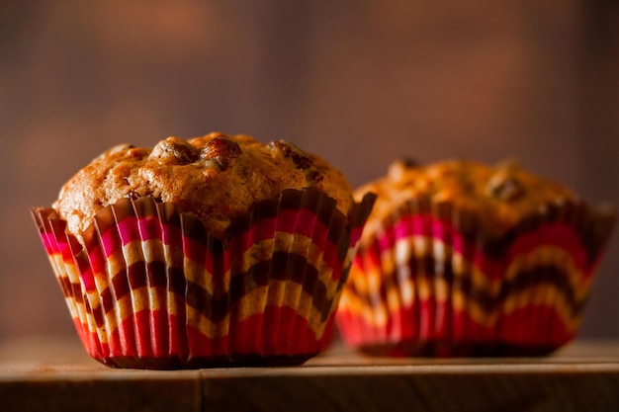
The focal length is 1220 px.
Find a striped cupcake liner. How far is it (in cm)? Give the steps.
Position in the image: (207, 281)
Edges: (61, 287), (346, 272)
Span in the image = sqrt((346 - 61)**2 + (287 - 272)**2) = 285 px
True span ~ 6.0 cm
Distance = focal length * true span / span in the image = 1220 * 6.0 / 285 = 25.7 cm
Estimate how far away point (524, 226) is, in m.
0.313
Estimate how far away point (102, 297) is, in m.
0.259
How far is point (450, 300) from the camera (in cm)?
32.0
